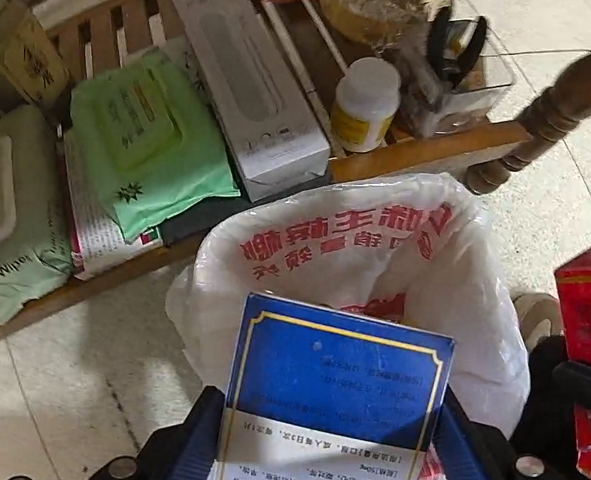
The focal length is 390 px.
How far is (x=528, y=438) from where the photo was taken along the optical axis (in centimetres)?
29.8

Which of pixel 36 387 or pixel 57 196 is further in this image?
pixel 36 387

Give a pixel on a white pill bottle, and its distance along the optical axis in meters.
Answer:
(365,107), 0.275 meters

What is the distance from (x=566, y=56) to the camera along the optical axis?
0.625m

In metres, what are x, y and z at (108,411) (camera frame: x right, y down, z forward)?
(-0.254, 0.218, 0.437)

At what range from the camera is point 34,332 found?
1.503 feet

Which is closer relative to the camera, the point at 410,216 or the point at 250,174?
the point at 250,174

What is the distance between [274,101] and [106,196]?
0.142 metres

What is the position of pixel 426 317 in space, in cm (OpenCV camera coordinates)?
(12.8, 7.4, 35.8)

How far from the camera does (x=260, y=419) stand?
0.098 metres

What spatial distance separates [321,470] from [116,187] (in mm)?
248

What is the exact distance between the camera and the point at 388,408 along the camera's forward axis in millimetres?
95

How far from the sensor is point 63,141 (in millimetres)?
320

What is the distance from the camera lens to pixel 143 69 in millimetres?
283

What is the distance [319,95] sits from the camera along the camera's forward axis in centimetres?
36.2

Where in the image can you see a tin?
(15, 50)

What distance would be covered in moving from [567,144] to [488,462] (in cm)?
70.3

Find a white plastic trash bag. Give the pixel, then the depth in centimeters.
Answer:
[381,246], 35.3 centimeters

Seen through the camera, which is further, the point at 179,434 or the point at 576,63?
the point at 576,63

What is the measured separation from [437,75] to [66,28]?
444 millimetres

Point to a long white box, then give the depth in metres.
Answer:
(255, 88), 0.280 metres

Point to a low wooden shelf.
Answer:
[425, 151]
